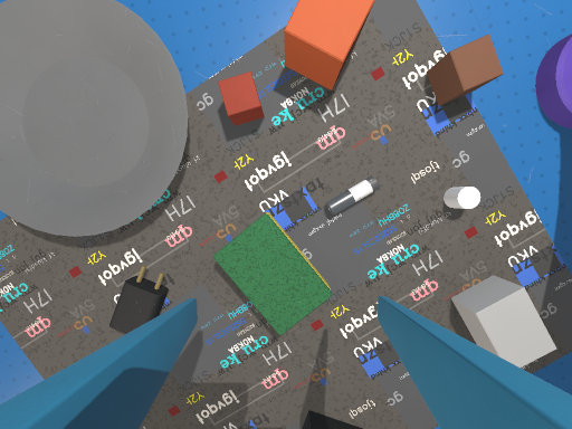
The end effector reaches the cap with its fingertips after moving 16 centimeters to the right, 7 centimeters up and 8 centimeters forward.
The straight-line distance between the gripper tips and the plug is 17 centimeters.
The sideways and vertical offset from the gripper's axis to the cube near x=241, y=98 is 4 centimeters to the left and 15 centimeters up.
The lateral and vertical move bringing the gripper in line with the battery is 6 centimeters to the right and 7 centimeters up.
The sideways correction needed to align the end effector with the block near x=465, y=69 is 15 centimeters to the right.
